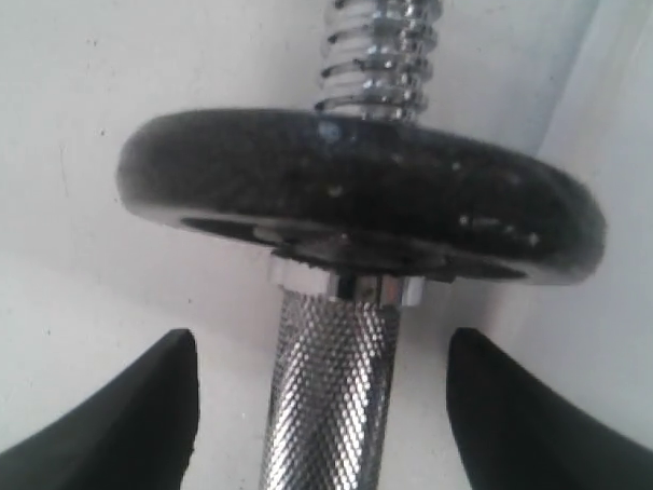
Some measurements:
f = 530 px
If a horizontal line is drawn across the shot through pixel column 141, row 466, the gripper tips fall above it.
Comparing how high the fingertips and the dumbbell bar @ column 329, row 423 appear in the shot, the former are higher.
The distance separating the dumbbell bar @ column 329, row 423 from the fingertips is 2.0 centimeters.
